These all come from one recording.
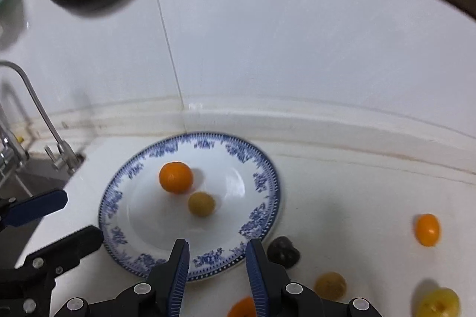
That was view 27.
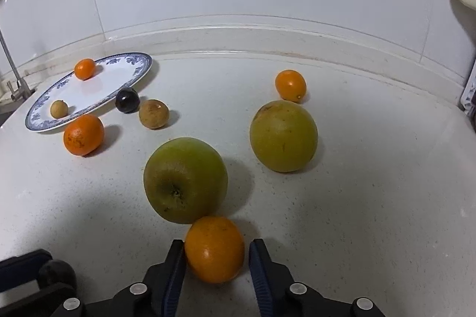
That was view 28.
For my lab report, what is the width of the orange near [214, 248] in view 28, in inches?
1.2
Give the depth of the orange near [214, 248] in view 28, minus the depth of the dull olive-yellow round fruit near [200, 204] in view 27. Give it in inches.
-5.4
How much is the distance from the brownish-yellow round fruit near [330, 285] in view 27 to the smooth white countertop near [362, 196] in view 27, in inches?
5.2
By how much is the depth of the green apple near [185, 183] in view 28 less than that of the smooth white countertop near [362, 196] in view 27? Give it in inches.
4.8
